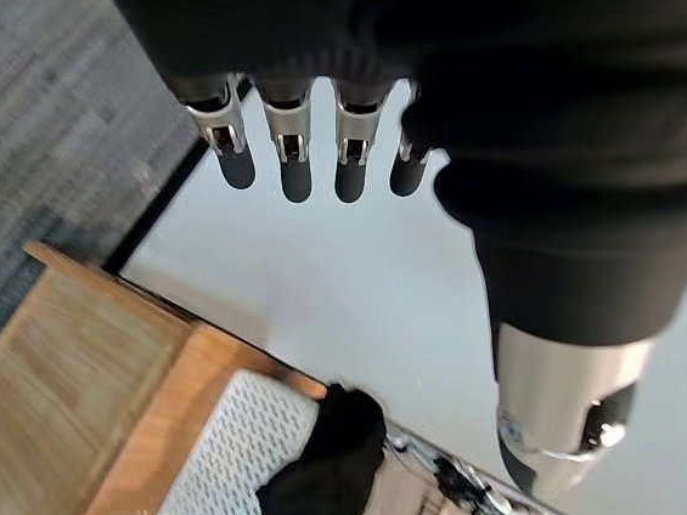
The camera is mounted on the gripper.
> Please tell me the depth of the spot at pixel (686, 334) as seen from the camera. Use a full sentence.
From where the picture was taken, the spot at pixel (686, 334) is about 17.7 in away.
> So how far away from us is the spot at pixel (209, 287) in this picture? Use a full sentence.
From where the picture was taken, the spot at pixel (209, 287) is about 25.9 in away.
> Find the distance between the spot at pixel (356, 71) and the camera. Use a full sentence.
From the viewpoint of this photo, the spot at pixel (356, 71) is 3.0 in away.
